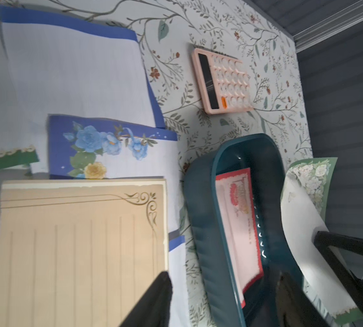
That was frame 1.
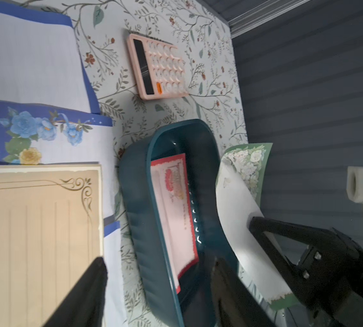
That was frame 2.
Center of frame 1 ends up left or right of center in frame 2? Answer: left
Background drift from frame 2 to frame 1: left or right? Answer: right
